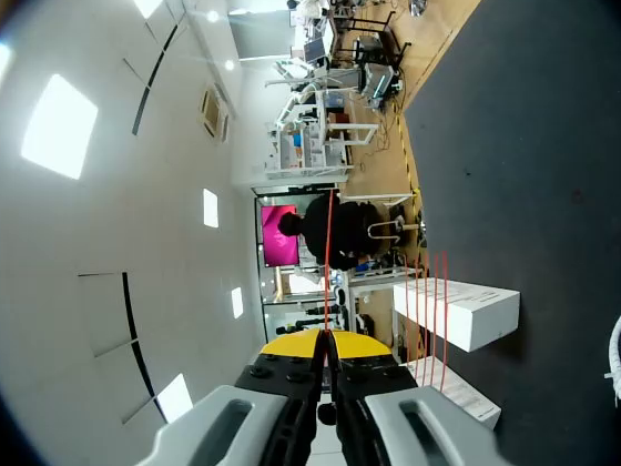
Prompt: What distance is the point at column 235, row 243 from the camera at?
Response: About 4.94 meters

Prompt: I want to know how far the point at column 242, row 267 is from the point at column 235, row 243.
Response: About 0.68 meters

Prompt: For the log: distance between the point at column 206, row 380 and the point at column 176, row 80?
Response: About 4.07 meters

